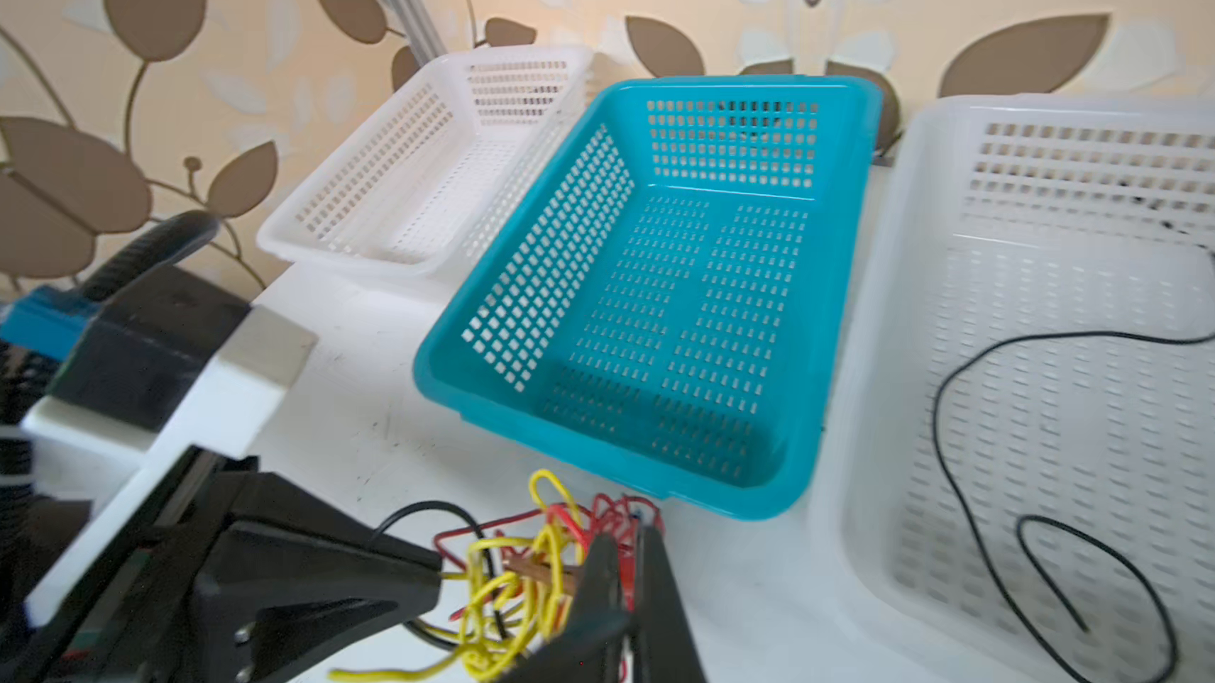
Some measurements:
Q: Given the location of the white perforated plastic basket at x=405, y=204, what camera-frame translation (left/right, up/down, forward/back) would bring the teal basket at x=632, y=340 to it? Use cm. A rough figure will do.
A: 29 cm to the left, 14 cm up, 20 cm forward
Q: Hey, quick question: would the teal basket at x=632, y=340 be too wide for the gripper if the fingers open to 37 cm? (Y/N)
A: N
